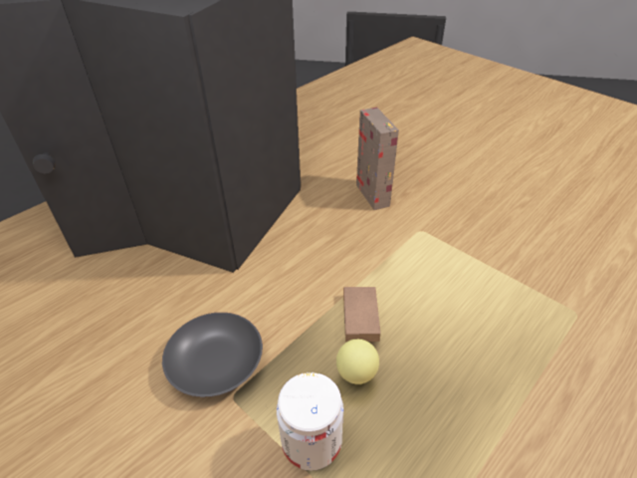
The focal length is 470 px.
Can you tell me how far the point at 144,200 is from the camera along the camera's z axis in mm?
756

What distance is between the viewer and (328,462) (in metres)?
0.546

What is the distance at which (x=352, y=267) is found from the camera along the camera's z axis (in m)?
0.789

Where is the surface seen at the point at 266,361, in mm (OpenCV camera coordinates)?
(-72, 170, 658)

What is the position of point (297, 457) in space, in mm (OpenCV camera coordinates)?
(-24, 243, 529)

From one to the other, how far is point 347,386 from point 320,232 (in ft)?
1.014

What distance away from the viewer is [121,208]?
0.771 m

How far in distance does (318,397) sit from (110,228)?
1.580ft

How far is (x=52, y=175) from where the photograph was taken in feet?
2.311

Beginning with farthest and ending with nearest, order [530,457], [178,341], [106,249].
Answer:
[106,249], [178,341], [530,457]

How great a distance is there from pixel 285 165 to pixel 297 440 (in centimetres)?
49.1

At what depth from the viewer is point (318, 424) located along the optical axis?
488 millimetres

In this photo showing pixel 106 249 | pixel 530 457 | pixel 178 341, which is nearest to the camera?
pixel 530 457

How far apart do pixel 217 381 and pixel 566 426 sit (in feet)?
1.468

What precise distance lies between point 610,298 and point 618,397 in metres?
0.180

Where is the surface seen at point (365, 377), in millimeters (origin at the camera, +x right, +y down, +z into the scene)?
(60, 176, 601)

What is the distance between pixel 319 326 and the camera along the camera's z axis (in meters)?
0.701

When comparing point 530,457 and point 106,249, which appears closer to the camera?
point 530,457

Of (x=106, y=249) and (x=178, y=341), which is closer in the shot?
(x=178, y=341)

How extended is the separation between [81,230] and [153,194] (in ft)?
0.487

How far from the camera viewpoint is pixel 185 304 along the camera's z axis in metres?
0.736

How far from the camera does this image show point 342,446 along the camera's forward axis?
0.570 metres
